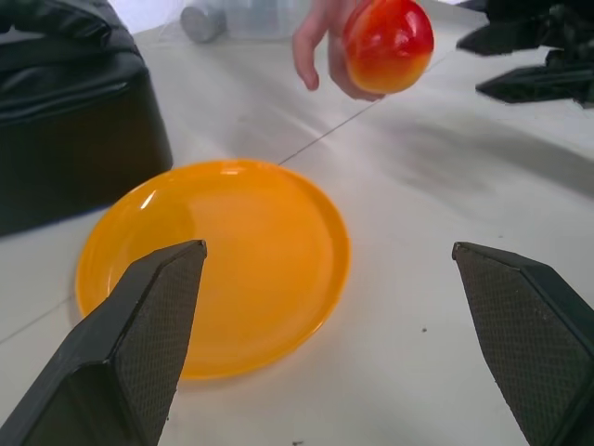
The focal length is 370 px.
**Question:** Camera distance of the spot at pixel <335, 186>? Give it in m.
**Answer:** 0.350 m

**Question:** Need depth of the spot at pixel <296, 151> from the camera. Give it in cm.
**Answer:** 38.6 cm

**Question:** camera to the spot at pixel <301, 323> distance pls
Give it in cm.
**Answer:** 24.6 cm

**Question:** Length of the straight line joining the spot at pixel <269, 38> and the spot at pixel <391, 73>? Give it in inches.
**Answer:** 14.7 in

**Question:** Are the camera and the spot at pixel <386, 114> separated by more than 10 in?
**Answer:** Yes

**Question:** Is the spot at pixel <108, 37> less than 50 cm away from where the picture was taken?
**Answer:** Yes

